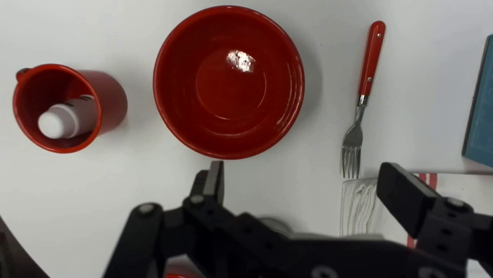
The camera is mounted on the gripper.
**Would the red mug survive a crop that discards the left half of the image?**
No.

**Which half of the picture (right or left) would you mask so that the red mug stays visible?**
Right.

